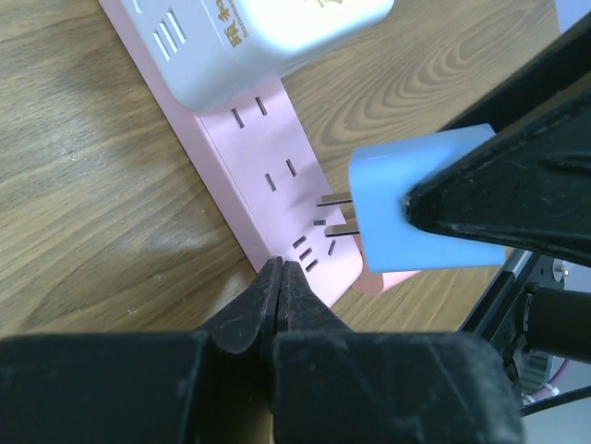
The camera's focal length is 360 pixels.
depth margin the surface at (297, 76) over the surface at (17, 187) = 7 cm
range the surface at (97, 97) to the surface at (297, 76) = 10 cm
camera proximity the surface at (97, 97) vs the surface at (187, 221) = The surface at (97, 97)
